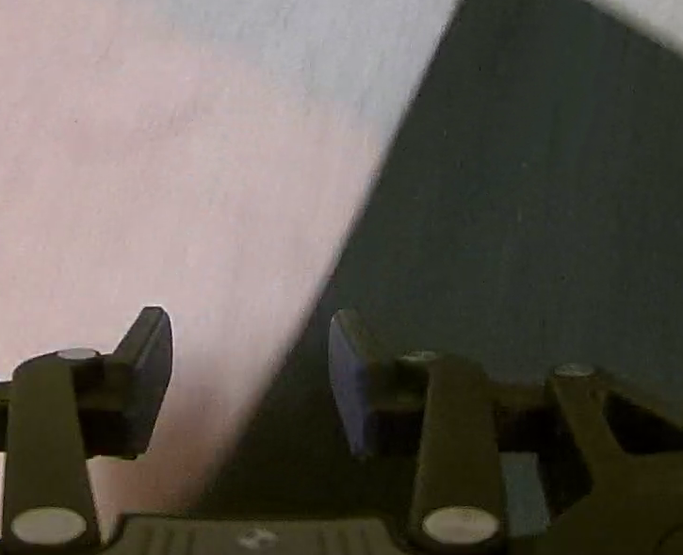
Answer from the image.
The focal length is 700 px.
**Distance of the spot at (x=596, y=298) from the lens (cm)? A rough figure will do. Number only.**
25

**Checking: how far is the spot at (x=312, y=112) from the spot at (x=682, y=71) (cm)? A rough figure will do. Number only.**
17

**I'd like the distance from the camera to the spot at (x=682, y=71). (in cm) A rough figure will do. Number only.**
28

